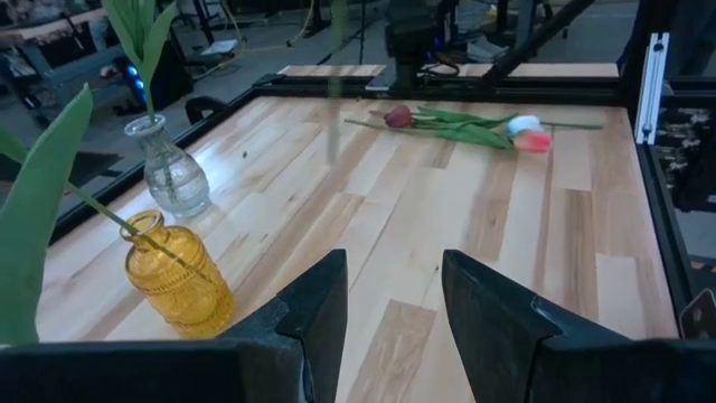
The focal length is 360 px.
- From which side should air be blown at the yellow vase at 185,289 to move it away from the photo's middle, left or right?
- Right.
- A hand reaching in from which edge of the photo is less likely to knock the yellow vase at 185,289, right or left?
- Right.
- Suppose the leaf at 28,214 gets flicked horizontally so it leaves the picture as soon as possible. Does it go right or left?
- Left.
